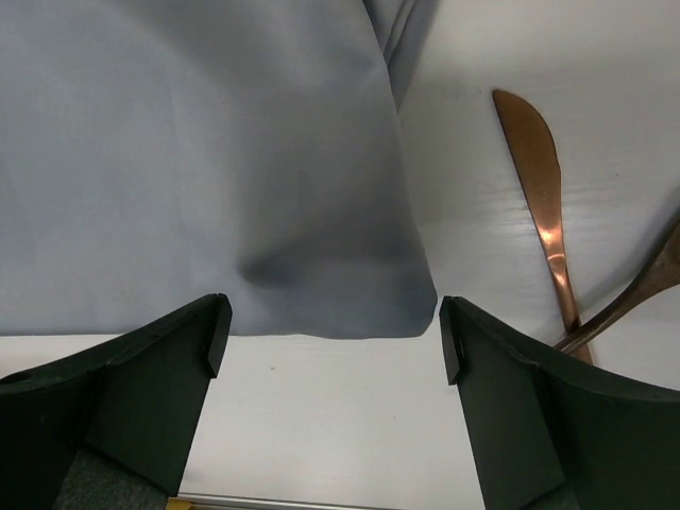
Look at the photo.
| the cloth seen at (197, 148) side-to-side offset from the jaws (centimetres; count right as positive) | -5.9 |
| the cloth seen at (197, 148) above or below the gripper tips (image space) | above |
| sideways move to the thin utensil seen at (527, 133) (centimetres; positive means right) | 7.0 |
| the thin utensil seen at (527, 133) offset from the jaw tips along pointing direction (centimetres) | 4.8 |
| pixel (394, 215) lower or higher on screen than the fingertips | higher |
